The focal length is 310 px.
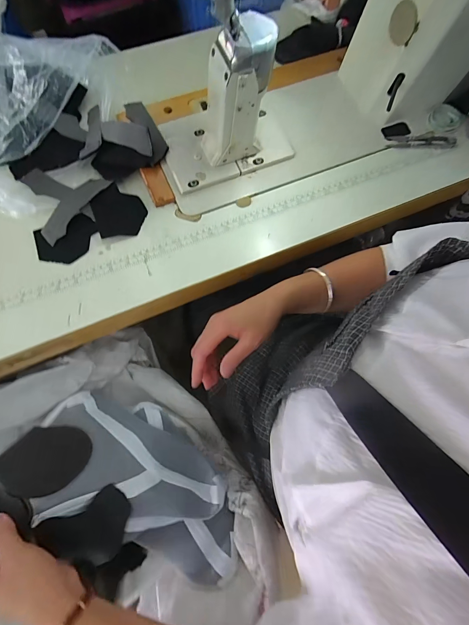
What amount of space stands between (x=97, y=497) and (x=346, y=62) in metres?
0.757

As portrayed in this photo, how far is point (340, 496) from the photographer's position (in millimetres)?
214

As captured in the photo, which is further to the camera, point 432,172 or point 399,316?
point 432,172

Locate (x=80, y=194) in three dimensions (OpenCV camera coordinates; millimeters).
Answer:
(-237, -181, 477)

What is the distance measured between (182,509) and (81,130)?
2.046 feet

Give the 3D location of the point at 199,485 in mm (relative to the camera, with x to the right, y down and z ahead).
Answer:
(-50, 247, 448)

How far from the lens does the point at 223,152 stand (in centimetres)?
46.6

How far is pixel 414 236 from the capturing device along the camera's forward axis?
1.414ft

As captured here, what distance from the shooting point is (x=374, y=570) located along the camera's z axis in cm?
17.2

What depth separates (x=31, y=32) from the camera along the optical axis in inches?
66.63

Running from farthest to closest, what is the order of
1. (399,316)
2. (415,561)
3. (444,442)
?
1. (399,316)
2. (444,442)
3. (415,561)

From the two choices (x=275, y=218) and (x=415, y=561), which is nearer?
(x=415, y=561)

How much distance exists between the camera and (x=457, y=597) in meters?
0.145

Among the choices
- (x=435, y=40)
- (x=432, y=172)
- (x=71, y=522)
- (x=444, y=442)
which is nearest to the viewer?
(x=444, y=442)

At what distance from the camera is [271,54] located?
0.357 meters

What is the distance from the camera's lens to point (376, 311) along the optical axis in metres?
0.307

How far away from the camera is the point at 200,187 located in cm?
49.2

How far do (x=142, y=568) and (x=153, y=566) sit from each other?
17 millimetres

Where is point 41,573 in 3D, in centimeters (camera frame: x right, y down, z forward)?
(-18.5, 25.0, 29.8)

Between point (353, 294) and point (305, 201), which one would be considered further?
point (305, 201)

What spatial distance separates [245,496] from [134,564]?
0.573 feet

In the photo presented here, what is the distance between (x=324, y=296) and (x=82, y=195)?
393 millimetres

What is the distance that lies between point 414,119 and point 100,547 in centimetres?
82.2
